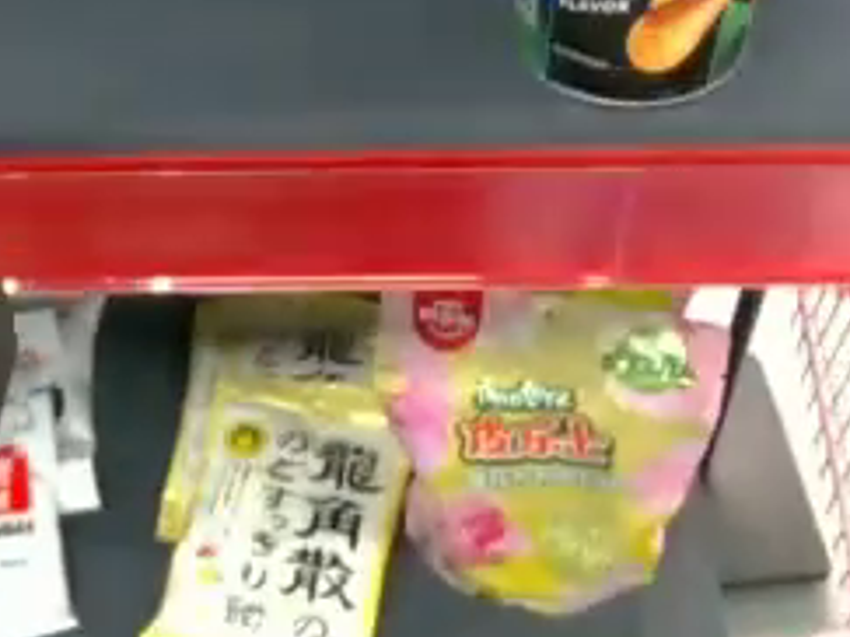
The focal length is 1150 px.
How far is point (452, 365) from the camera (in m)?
0.579
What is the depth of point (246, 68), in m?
0.322
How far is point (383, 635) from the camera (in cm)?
69.0
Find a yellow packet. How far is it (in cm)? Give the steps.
Pixel: (274, 589)
Endpoints: (195, 509), (391, 548)
Apparent span = √((391 - 195)² + (548 - 509)²) = 200 px
Real span ≈ 12.3 cm
Distance = focal length · real span / apparent span = 1150 · 12.3 / 200 = 70.7 cm
